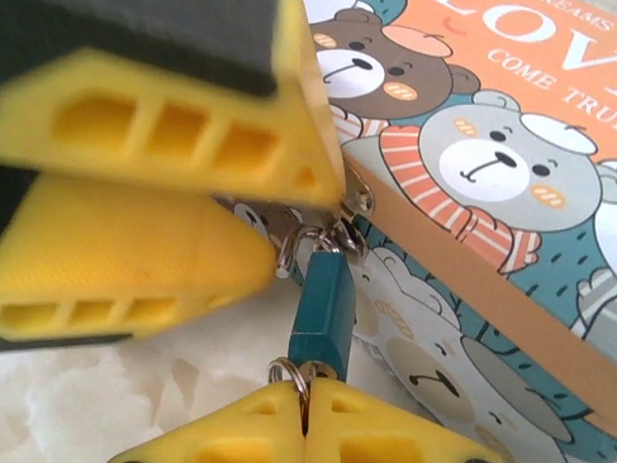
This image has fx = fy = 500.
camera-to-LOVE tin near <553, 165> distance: 5 inches.
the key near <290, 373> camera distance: 4 inches.
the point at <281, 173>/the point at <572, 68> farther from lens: The point at <572, 68>.
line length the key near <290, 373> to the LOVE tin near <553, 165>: 3 inches.
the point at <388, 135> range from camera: 5 inches.
